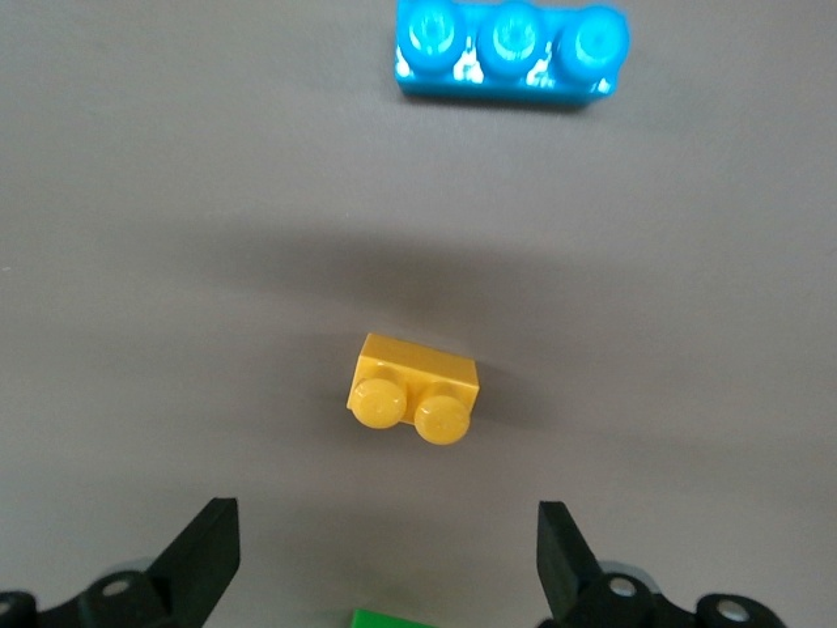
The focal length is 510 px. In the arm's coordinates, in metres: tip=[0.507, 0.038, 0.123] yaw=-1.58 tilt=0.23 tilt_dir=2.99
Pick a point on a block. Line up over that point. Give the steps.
Block: pixel (423, 386)
Going straight down, the gripper lands at: (406, 393)
Error right in the image: about 0.007 m
Error up in the image: about -0.002 m
Image right, in the arm's axes = (cos(yaw), sin(yaw)) = (cos(-1.58), sin(-1.58)) = (-0.009, -1.000)
Image up, in the arm's axes = (-sin(yaw), cos(yaw)) = (1.000, -0.009)
Move = error right * image right + error up * image up = 0.007 * (-0.009, -1.000) + (-0.002) * (1.000, -0.009) = (-0.002, -0.007) m
New position = tip + move = (0.507, 0.038) + (-0.002, -0.007) = (0.505, 0.031) m
Length of the move = sqrt((-0.002)^2 + (-0.007)^2) = 0.007 m
Lined up already (within 0.02 m)? 0.007 < 0.02, so yes
